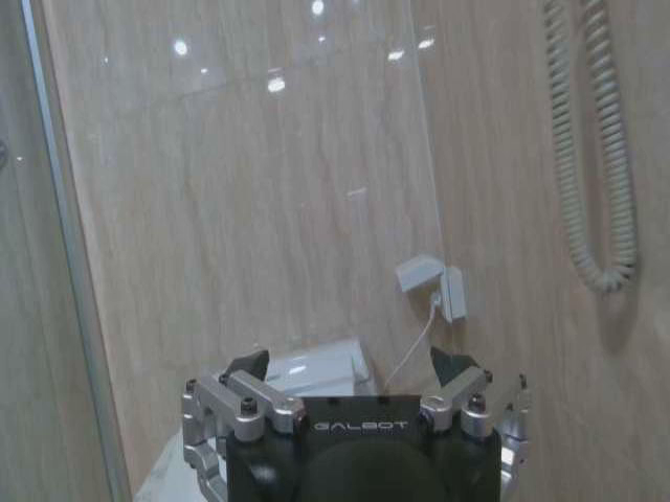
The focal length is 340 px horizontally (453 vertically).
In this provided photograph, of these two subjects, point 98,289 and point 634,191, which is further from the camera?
point 98,289

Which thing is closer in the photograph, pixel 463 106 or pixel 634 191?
pixel 634 191

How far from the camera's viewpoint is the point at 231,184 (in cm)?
98.5

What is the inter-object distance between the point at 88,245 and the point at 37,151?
0.755 ft

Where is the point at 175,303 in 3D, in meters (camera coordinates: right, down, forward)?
(-0.488, 0.109, 1.000)

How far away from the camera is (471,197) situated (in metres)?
0.688

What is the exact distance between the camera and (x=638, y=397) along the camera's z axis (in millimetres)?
320

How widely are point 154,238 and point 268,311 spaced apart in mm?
375

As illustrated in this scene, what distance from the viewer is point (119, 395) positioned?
1011 mm

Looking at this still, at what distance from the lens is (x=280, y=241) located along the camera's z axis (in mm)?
989

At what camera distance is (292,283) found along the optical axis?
0.992 m

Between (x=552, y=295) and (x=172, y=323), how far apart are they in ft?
3.149

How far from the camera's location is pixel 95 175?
39.50 inches

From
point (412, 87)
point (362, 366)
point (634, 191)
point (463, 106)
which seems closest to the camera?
point (634, 191)

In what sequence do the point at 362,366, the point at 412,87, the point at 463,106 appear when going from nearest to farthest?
the point at 463,106
the point at 362,366
the point at 412,87

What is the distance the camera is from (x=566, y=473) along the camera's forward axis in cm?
46.2

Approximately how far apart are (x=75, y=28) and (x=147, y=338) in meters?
0.710

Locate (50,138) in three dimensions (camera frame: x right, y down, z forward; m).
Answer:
(-0.833, -0.249, 0.970)

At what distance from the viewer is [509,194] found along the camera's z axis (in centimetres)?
52.7

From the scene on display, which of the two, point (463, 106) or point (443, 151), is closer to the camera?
point (463, 106)

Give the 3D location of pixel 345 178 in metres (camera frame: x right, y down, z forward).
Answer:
(0.015, -0.164, 0.976)

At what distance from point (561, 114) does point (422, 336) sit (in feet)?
2.313

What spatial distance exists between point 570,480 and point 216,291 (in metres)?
0.875
